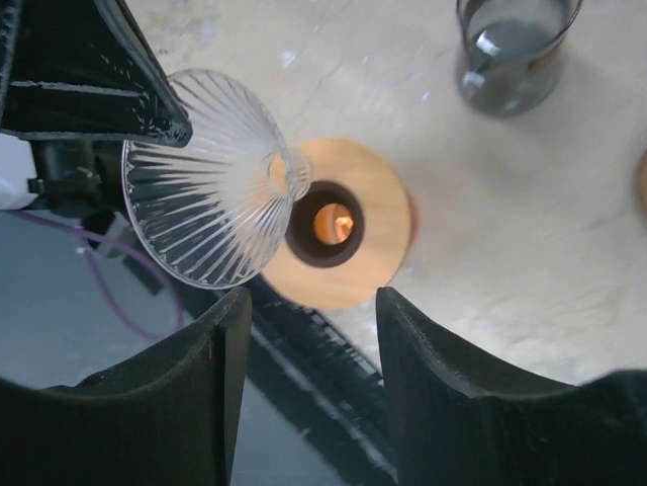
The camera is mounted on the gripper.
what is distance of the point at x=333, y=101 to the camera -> 44.9 centimeters.
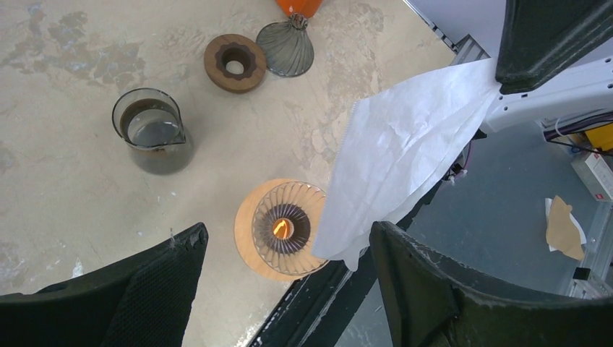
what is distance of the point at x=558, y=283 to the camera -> 66.2 centimeters.
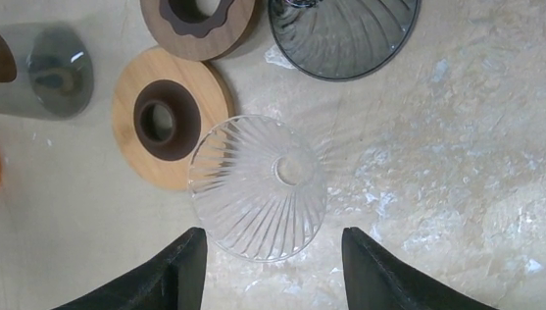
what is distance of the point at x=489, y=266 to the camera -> 29.8 centimeters.
